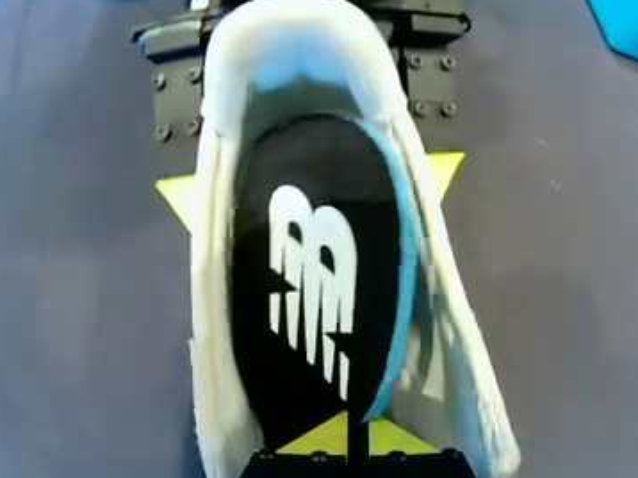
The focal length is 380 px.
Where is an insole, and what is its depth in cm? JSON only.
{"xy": [312, 275], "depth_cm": 10.0}
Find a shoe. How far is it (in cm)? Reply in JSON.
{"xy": [332, 309], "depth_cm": 9.9}
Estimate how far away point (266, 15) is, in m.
0.064
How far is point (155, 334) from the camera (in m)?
0.171
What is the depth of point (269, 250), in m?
0.103
